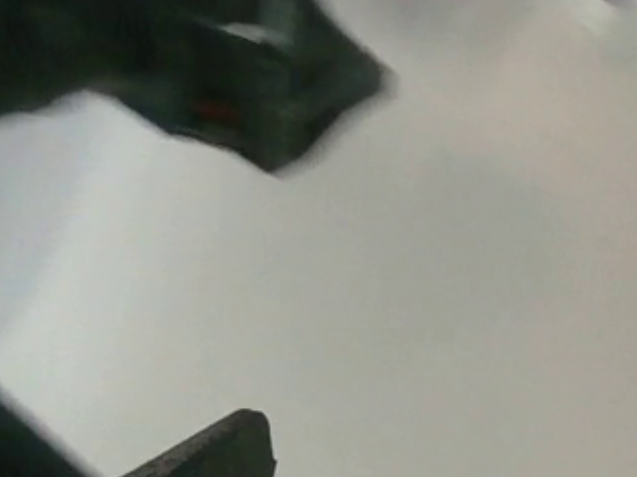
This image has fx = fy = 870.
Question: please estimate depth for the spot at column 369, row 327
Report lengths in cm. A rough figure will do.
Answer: 43

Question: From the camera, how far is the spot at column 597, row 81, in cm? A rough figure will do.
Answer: 40

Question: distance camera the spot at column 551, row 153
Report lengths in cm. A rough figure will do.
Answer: 40

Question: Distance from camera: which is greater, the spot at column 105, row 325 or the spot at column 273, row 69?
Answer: spot at column 105, row 325

